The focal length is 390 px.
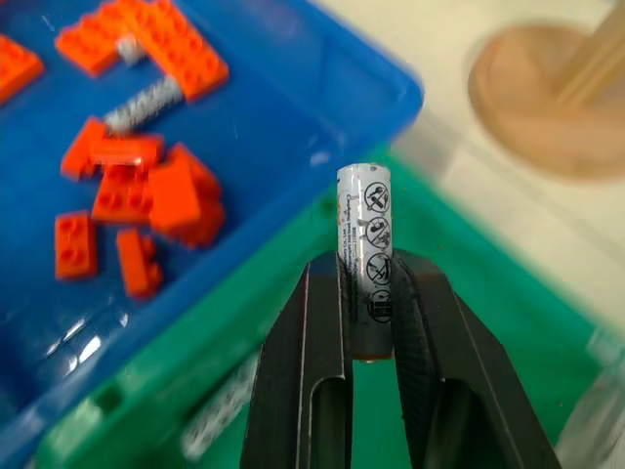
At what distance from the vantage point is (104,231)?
188 millimetres

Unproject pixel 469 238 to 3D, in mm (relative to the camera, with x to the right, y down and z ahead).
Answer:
(58, 2, 140)

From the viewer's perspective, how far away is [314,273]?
80mm

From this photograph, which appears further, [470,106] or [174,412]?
[470,106]

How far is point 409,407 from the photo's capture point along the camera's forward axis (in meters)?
0.069

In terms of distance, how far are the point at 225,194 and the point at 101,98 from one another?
0.102 meters

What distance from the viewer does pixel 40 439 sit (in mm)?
110

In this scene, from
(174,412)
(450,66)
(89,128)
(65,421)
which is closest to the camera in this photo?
(65,421)

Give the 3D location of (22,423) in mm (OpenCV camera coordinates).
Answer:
(-82, 54, 109)

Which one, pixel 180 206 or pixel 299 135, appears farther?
pixel 299 135

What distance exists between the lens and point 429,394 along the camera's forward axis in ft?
0.199

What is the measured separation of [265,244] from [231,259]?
12 millimetres

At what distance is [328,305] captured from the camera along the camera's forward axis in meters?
0.070

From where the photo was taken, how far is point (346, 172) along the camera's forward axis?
9.8cm

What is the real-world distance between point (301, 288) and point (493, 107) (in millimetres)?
220

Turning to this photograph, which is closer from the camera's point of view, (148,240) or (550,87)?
(148,240)

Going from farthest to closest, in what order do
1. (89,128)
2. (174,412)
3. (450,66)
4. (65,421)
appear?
(450,66)
(89,128)
(174,412)
(65,421)

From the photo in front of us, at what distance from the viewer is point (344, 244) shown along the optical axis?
0.094 m

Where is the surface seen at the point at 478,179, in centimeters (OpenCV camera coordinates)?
(10.1, -3.3, 23.1)

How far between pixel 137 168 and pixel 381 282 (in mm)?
154

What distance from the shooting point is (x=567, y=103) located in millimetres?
243

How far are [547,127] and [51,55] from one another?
1.018ft

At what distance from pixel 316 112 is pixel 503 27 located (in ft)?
0.574
